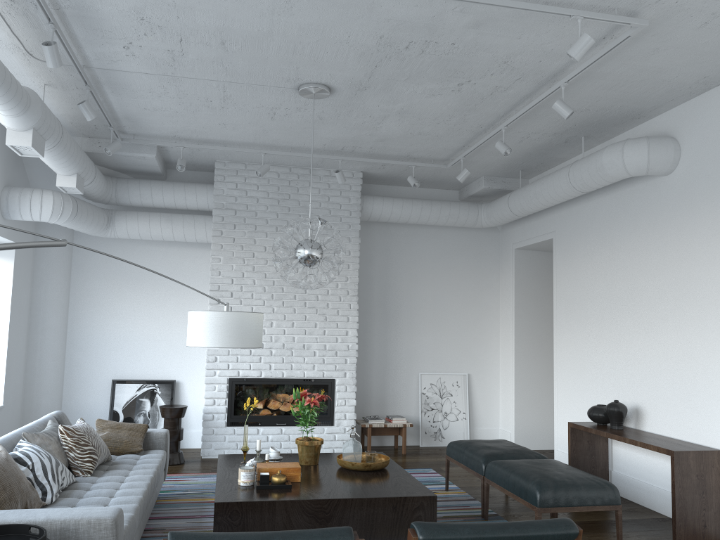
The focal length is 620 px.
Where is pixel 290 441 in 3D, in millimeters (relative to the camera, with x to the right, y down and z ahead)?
(-754, 1871, 6785)

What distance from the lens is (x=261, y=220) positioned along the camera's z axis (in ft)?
22.7

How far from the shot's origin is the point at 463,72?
175 inches

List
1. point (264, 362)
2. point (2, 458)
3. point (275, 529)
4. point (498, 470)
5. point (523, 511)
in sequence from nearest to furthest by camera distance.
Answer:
1. point (2, 458)
2. point (275, 529)
3. point (498, 470)
4. point (523, 511)
5. point (264, 362)

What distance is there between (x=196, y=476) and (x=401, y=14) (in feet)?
14.3

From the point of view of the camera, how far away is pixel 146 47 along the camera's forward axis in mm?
4160

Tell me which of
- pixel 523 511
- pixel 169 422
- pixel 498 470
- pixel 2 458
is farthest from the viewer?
pixel 169 422

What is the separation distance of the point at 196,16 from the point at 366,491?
304 centimetres

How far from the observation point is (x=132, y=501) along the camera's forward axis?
3466mm

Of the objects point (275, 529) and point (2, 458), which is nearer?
point (2, 458)

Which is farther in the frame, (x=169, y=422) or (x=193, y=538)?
(x=169, y=422)

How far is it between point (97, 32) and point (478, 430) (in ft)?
20.0

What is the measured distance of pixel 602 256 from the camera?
19.3ft

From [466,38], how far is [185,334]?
479 centimetres

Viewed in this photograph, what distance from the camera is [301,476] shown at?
4.03 metres

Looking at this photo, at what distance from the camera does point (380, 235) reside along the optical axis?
7.81 meters

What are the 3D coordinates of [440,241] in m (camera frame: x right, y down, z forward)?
(1.03, -0.36, 7.97)

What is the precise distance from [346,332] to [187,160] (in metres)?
2.61

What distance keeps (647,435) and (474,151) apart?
3.09m

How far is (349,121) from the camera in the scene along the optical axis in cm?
552

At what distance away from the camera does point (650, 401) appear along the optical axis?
513 cm

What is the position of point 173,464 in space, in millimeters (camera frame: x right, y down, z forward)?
(-1856, 1933, 6200)
